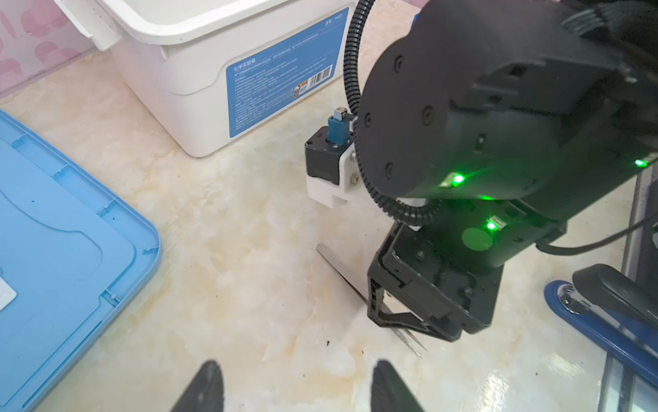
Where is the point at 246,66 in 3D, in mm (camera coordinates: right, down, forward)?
(-85, -133, 339)

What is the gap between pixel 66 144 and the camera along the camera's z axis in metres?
0.380

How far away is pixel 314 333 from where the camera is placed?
0.321 metres

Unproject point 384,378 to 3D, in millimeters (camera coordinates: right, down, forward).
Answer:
(13, 39, 89)

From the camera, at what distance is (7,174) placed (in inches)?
13.42

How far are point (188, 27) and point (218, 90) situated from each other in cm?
8.6

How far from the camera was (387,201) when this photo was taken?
0.189 metres

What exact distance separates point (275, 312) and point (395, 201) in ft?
0.608

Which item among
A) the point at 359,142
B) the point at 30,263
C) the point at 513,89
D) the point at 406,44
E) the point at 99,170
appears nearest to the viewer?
the point at 513,89

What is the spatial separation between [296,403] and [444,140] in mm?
253

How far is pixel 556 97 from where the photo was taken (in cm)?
11.7

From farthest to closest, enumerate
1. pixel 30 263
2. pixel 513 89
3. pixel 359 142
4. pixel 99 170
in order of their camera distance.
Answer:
pixel 99 170 > pixel 30 263 > pixel 359 142 > pixel 513 89

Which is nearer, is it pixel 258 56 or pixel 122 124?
pixel 258 56

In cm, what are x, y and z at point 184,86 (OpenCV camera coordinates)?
(-13.4, -10.3, 30.2)

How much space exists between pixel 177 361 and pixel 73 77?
395 millimetres

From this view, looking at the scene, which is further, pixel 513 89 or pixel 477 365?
pixel 477 365

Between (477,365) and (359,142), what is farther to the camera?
(477,365)

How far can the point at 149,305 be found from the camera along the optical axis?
30.7cm

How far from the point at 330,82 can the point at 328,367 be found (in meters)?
0.350

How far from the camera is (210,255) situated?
1.121 ft

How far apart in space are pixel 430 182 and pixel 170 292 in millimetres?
279

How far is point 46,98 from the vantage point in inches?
16.17

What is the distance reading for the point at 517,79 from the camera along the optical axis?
105 mm
